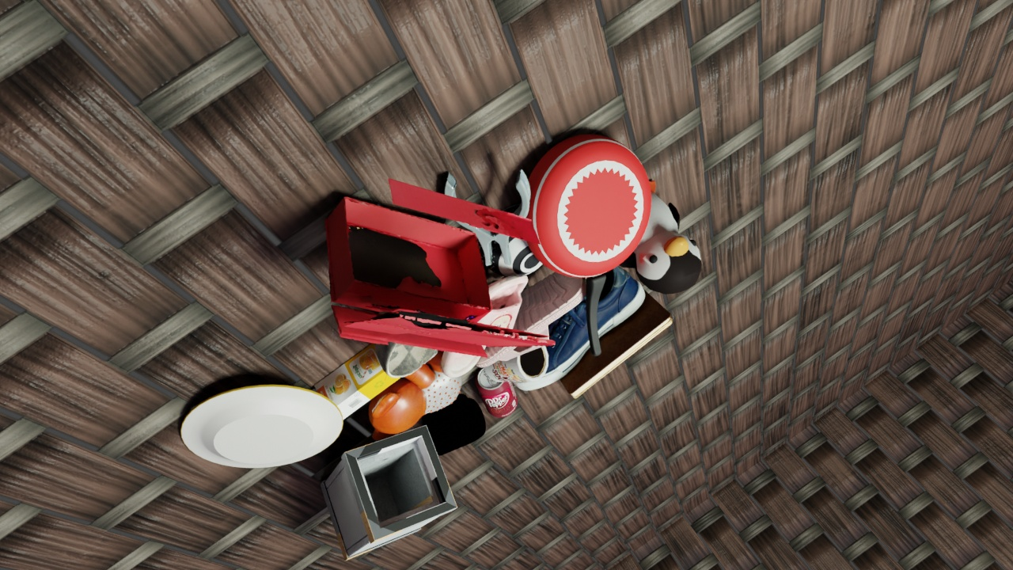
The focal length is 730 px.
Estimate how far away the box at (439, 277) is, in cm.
87.1
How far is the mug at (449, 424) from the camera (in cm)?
133.7
